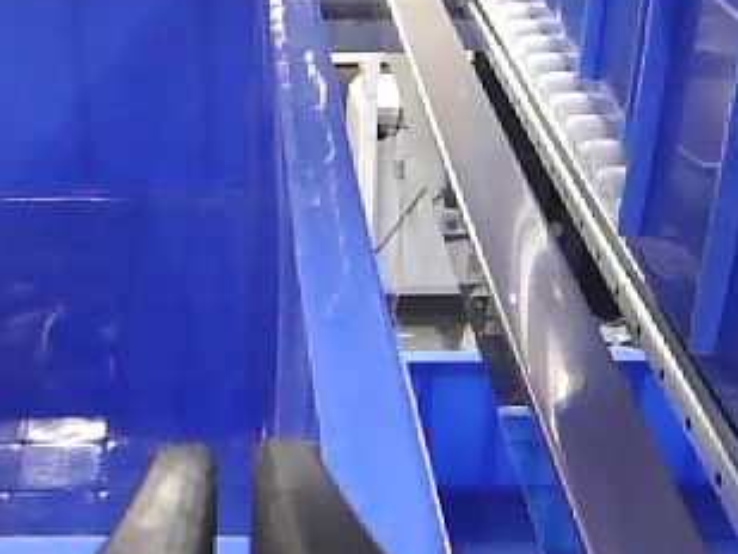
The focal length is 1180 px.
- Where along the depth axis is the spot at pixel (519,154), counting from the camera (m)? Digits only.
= 0.825
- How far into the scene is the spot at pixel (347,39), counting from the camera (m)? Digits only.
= 0.986
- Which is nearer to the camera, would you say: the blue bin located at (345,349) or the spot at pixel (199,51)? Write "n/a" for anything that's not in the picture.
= blue bin located at (345,349)
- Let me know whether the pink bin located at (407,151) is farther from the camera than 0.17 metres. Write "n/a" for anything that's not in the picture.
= n/a
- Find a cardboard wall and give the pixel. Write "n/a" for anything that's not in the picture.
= n/a
